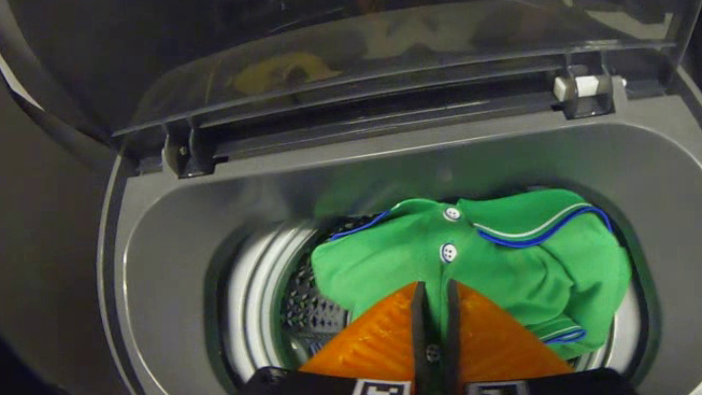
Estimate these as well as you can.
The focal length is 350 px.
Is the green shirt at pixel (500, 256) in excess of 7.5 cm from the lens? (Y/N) Y
